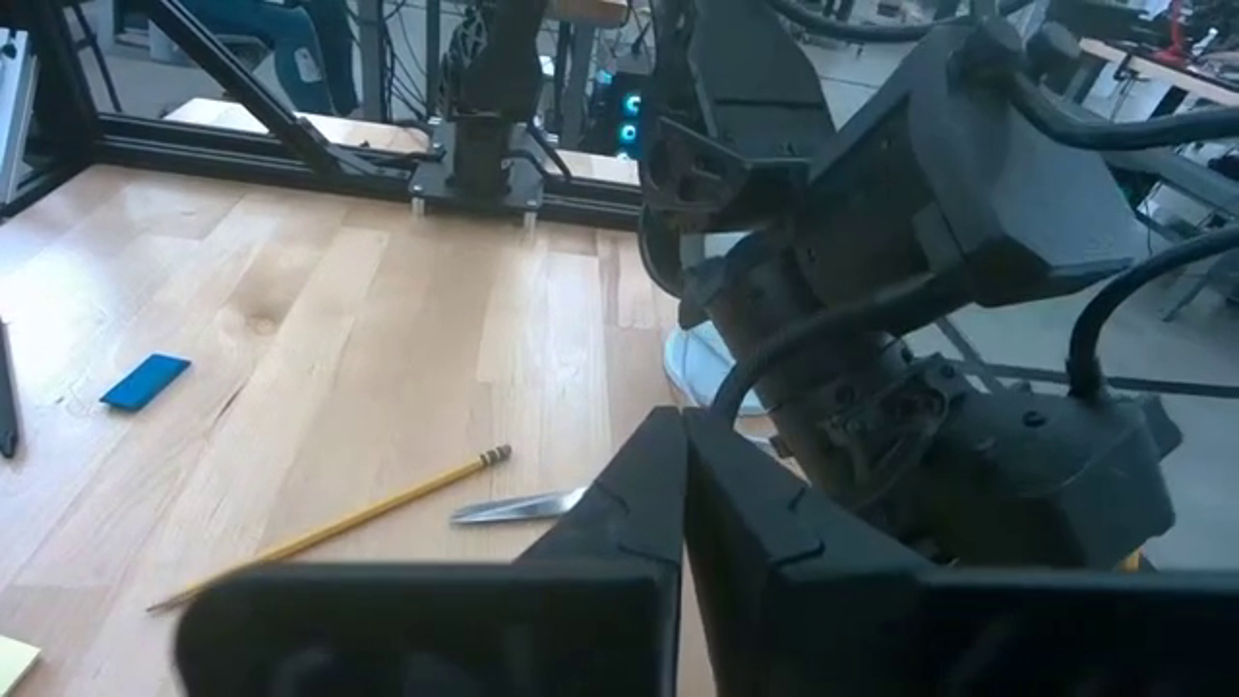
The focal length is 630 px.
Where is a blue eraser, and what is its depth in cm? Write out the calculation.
Location: (146, 380)
Edges: (115, 408), (175, 356)
Apparent span = √((175 − 115)² + (408 − 356)²) = 79 px
Physical span ≈ 4.6 cm
Distance from the camera = focal length × physical span ÷ apparent span = 630 × 4.6 ÷ 79 = 36.7 cm
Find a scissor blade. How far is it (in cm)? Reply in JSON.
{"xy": [519, 508], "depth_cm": 35.6}
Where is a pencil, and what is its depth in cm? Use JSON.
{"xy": [330, 523], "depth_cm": 32.4}
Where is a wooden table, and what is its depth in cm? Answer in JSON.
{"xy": [293, 332], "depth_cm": 44.2}
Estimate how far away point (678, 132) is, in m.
0.23
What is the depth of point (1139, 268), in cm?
16.3
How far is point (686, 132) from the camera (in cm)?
23.2
